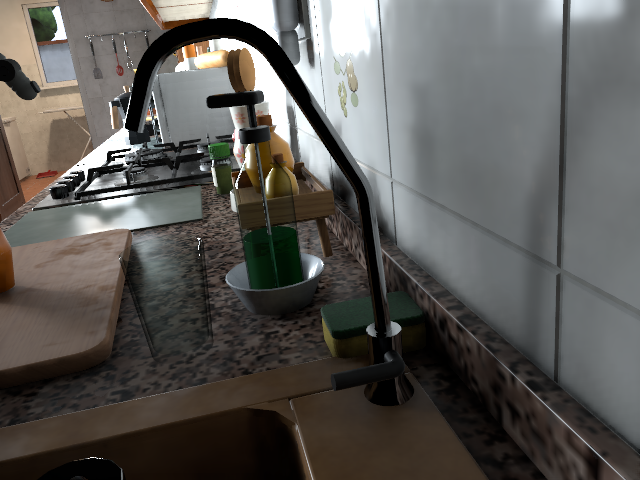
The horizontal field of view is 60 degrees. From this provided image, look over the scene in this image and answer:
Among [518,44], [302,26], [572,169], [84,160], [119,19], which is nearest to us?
[572,169]

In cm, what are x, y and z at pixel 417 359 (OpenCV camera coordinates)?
(7.9, 9.6, 44.3)

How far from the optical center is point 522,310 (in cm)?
33.9

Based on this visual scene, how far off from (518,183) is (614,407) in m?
0.13

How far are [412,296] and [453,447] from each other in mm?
169

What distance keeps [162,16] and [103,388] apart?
354.9 cm

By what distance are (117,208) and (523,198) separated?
3.009 ft

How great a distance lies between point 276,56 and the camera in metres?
0.31

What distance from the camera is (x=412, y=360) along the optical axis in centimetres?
44.3

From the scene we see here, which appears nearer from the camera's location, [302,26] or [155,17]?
[302,26]

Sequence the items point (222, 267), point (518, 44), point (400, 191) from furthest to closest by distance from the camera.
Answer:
1. point (222, 267)
2. point (400, 191)
3. point (518, 44)

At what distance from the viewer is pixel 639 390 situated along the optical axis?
9.83 inches

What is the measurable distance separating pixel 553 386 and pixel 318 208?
0.38m

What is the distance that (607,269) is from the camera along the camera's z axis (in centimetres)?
25.7

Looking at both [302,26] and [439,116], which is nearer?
[439,116]

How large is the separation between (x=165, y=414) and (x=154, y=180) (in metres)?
0.98

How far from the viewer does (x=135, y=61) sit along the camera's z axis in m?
5.24

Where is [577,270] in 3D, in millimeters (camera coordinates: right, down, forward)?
(131, 15, 279)

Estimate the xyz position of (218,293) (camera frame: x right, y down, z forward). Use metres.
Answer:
(-0.115, 0.060, 0.621)

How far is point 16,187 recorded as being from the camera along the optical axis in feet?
17.21

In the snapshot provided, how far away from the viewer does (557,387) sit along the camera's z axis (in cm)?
30.7

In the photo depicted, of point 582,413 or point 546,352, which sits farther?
point 546,352

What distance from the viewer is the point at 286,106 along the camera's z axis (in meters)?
1.13
